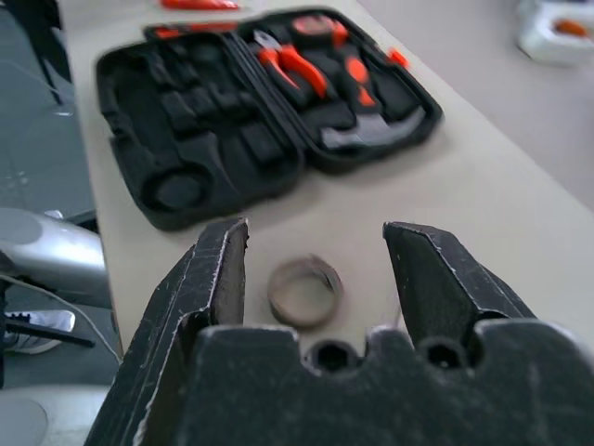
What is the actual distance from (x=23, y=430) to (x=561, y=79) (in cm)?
64.9

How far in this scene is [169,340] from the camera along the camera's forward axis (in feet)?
0.21

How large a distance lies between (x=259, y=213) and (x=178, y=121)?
0.12 meters

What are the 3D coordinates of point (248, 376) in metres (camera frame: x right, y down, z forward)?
(-0.007, 0.024, 0.056)

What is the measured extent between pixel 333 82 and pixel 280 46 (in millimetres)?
79

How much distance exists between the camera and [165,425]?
58 millimetres

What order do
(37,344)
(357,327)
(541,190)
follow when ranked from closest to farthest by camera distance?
1. (357,327)
2. (541,190)
3. (37,344)

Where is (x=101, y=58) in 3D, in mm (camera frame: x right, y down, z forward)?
(-201, -169, 380)

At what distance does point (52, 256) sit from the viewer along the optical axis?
0.45m

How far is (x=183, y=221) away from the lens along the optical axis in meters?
0.28

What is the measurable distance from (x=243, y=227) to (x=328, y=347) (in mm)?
42

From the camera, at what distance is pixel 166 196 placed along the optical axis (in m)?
0.29

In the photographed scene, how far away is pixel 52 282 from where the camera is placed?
0.46 metres

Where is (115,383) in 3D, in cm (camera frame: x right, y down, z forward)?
(-3.1, 2.8, 6.3)

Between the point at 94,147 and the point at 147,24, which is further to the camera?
the point at 147,24

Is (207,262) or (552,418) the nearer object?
(552,418)

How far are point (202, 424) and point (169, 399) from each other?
0.02m

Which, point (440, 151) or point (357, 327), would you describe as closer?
point (357, 327)

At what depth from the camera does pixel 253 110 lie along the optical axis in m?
0.35

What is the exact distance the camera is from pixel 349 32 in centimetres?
41.7

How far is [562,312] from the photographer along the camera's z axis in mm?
255

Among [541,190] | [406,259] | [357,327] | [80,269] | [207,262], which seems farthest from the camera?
[80,269]

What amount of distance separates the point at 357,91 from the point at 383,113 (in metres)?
0.03
